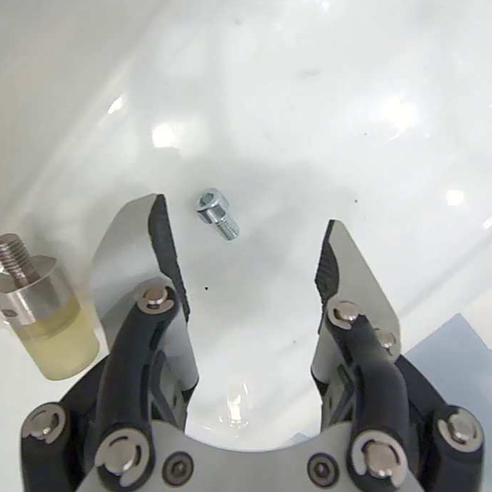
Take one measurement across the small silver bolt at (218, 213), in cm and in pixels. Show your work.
Actual size ≈ 2.3 cm
Endpoints: (200, 195), (238, 233)
Apparent size = √((238 − 200)² + (233 − 195)²) = 54 px
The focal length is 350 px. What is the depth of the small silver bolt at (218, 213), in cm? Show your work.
Depth = focal length × actual size / apparent size = 350 × 2.3 / 54 = 14.9 cm
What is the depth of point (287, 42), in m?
0.117
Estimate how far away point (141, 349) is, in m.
0.079
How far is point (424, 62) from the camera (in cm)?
12.8
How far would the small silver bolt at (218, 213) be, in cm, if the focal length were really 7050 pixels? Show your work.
Depth = focal length × actual size / apparent size = 7050 × 2.3 / 54 = 300.3 cm
